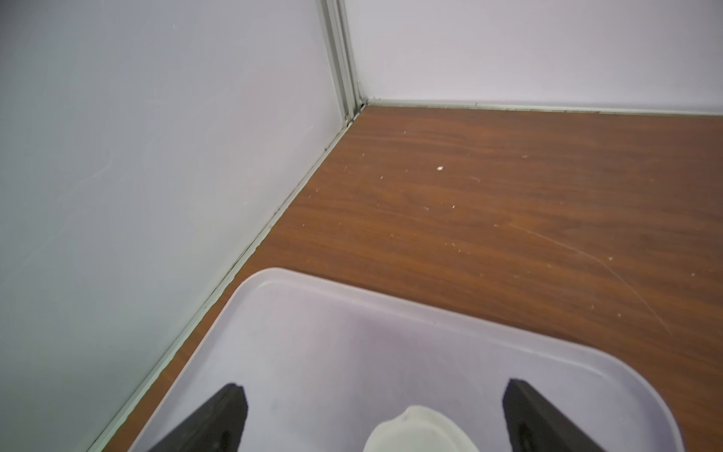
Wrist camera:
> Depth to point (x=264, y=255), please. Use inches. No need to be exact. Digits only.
11
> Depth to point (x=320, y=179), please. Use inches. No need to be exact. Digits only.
14
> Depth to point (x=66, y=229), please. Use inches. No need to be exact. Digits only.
8
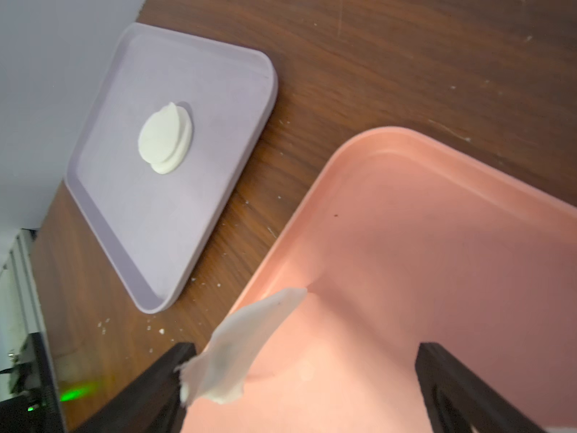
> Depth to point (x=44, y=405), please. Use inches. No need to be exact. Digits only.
11
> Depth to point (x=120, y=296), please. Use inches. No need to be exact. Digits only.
10
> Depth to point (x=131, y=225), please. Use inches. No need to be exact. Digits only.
11
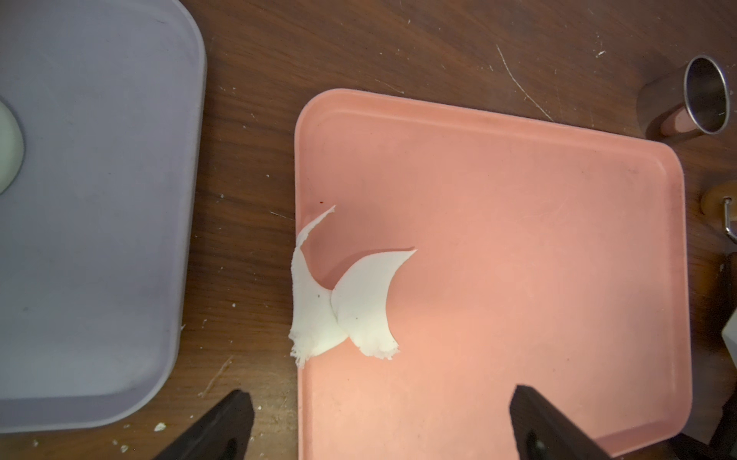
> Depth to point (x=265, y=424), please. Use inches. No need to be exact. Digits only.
6
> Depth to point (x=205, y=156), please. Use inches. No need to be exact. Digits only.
6
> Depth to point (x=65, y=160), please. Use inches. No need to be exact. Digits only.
5
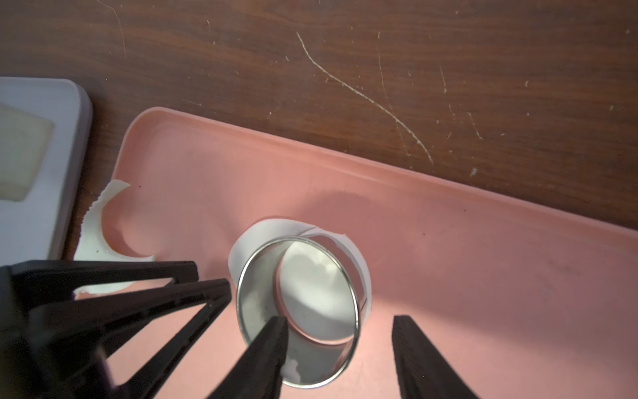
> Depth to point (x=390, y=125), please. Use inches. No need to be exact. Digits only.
6
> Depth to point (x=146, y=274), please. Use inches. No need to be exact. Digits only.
6
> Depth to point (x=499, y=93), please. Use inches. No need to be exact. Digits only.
6
